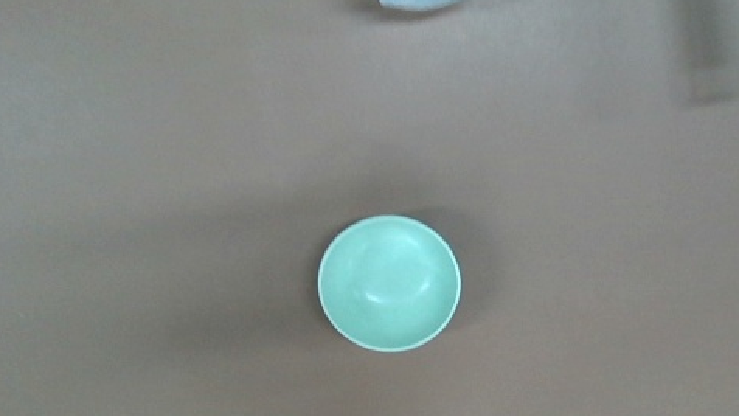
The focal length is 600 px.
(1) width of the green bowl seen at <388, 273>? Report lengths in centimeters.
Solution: 13.8 cm.
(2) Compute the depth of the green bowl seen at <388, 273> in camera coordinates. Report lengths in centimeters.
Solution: 60.9 cm.
